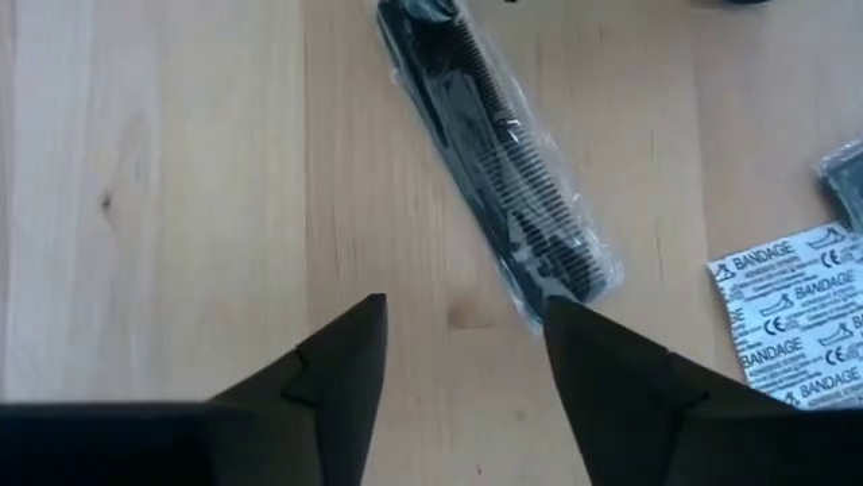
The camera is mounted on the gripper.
In end-effector coordinates, the vertical delta from the gripper's pointing axis to the bandage packet is 0.024 m down.
Moving straight along its axis, the tool tip reaches the level of the bandage packet after 0.039 m.
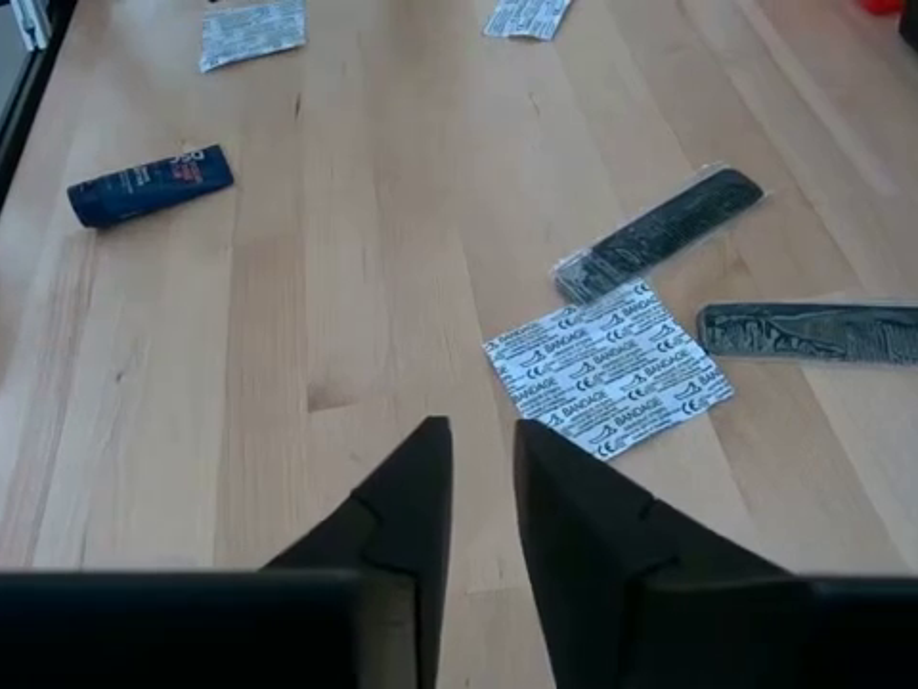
Moving straight along its axis, the tool tip reaches the level of the printed packet near (605, 374) after 0.179 m.
